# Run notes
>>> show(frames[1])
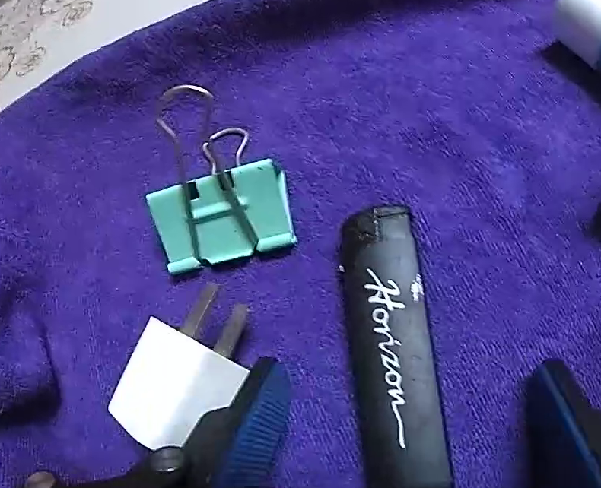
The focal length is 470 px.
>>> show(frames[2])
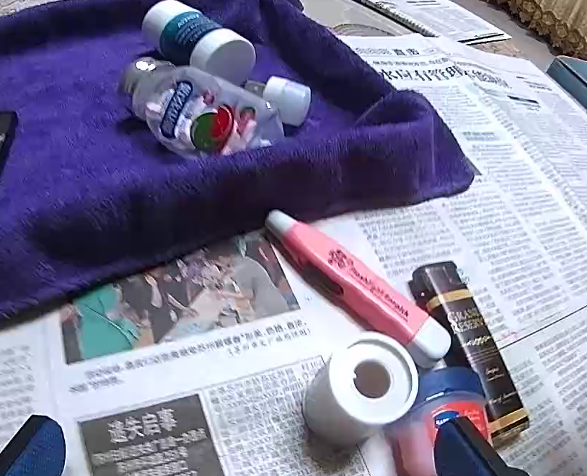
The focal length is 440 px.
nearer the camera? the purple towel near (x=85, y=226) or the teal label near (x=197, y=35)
the purple towel
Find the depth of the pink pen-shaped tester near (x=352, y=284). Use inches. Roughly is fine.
roughly 7 in
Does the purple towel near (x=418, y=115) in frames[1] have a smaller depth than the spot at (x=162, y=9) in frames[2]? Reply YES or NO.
YES
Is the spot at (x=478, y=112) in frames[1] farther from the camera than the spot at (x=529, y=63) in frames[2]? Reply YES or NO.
NO
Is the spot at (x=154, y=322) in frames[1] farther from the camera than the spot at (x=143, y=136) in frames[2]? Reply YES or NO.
NO
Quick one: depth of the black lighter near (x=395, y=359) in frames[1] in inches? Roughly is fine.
roughly 4 in
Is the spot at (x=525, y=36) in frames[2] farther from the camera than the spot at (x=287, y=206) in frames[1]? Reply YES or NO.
YES
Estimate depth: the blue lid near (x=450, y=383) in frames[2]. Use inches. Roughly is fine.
roughly 5 in
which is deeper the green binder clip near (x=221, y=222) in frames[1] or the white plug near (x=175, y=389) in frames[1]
the green binder clip
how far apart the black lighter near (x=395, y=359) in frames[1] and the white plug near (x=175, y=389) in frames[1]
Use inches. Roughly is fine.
roughly 2 in
